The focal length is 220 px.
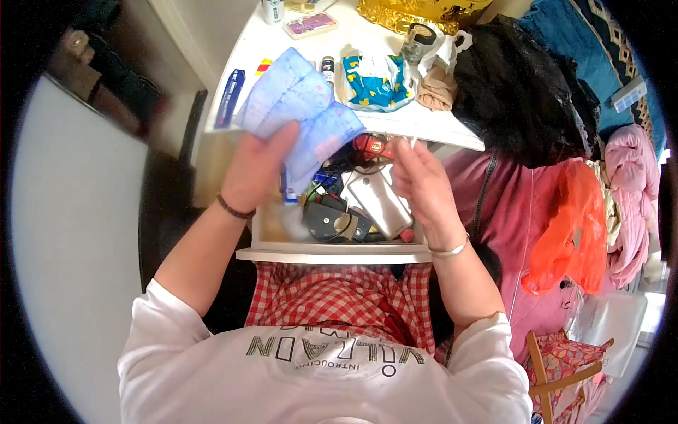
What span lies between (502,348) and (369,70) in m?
0.42

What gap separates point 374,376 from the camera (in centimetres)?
19.5

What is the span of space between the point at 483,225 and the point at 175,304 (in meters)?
0.56

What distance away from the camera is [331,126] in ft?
0.72

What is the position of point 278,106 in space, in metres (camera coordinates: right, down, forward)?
(-0.069, -0.112, 0.203)

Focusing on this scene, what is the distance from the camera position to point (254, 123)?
0.20 m

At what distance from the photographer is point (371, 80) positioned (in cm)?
25.9

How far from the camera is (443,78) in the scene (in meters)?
0.29

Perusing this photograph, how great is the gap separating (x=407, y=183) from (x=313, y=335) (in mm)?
229

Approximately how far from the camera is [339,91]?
275 mm

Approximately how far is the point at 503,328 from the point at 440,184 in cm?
24.0

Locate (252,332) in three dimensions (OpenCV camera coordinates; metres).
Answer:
(-0.116, 0.152, 0.232)

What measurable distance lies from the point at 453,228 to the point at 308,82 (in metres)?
0.24

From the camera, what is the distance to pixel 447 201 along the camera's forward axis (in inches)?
9.62

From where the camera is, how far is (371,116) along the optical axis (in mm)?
288

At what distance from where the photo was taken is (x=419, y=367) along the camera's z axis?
204 millimetres

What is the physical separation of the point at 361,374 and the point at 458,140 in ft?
1.20

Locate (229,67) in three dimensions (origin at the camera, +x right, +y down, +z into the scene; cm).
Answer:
(-18.8, -24.2, 26.3)
